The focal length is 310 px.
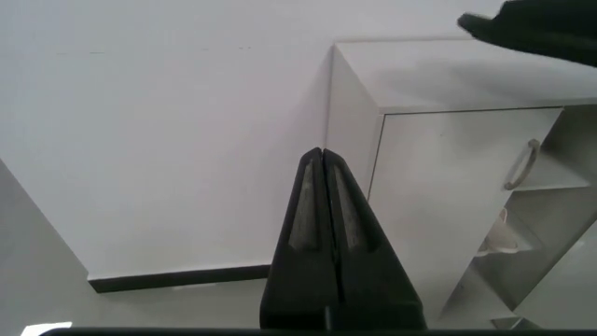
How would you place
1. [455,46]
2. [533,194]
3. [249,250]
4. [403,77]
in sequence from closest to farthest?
[403,77] → [455,46] → [533,194] → [249,250]

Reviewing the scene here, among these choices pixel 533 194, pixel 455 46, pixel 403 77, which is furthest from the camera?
pixel 533 194

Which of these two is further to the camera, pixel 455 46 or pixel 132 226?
pixel 132 226

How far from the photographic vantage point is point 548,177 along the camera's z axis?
0.561 meters

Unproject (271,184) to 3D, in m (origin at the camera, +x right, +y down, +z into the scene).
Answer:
(-0.061, 0.030, 0.732)

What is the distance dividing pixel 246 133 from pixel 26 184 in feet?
1.609

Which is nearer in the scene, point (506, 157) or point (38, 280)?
point (506, 157)

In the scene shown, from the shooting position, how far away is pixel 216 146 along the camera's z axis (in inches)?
25.49

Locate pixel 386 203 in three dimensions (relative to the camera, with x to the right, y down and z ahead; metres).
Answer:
(0.136, 0.049, 0.466)

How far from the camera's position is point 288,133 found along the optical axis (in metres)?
0.646

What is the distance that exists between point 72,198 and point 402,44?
77.3 centimetres

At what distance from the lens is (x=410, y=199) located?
46.4 centimetres

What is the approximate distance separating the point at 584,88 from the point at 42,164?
936mm

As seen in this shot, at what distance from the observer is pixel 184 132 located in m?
0.617

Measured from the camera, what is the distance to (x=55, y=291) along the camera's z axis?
0.922m

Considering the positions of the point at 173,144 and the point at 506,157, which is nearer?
the point at 506,157

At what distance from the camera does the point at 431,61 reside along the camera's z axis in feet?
1.520

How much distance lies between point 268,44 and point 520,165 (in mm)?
437

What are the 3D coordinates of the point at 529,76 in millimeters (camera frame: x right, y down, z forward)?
(322, -133, 418)

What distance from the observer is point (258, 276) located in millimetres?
974

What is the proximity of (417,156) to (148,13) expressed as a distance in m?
0.462

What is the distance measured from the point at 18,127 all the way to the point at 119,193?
22.1 cm

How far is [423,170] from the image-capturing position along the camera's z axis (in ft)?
1.380
